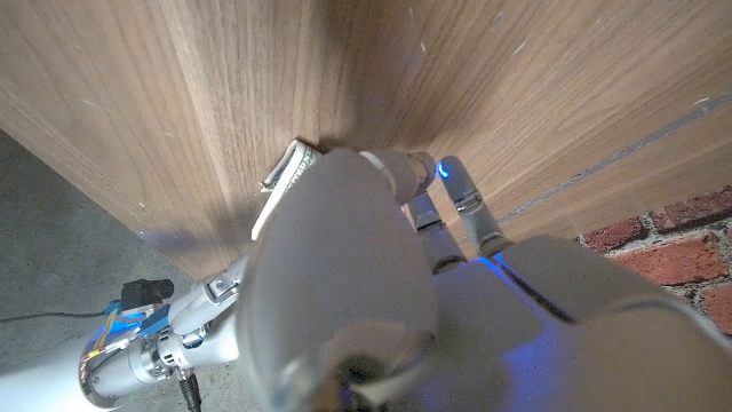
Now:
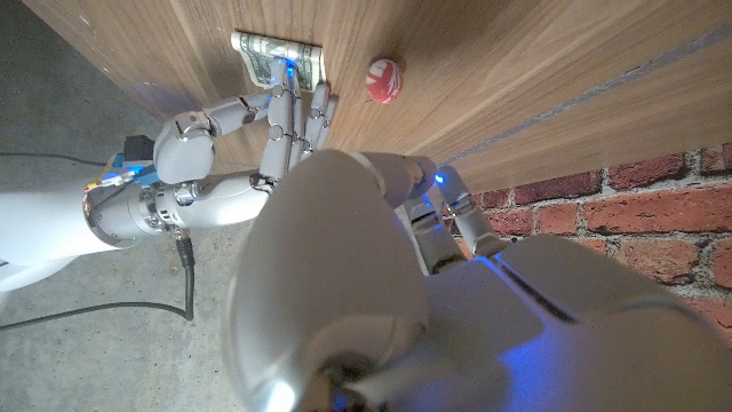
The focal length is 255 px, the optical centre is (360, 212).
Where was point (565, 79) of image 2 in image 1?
[530, 186]
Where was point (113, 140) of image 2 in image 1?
[109, 279]
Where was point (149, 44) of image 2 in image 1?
[193, 211]
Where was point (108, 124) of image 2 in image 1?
[105, 264]
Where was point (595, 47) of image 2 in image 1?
[546, 167]
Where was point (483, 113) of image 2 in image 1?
hidden
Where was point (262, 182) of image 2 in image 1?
hidden
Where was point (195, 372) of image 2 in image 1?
out of view
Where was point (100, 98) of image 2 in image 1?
[100, 241]
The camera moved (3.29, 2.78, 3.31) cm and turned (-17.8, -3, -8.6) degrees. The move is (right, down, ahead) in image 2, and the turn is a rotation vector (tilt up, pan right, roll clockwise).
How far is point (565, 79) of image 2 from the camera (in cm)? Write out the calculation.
In image 1: (530, 186)
Lens distortion: small, but non-square pixels can throw off triangulation
Depth ≈ 23.3 cm
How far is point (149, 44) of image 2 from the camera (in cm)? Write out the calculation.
In image 1: (193, 211)
Lens distortion: small, but non-square pixels can throw off triangulation
Depth ≈ 22.1 cm
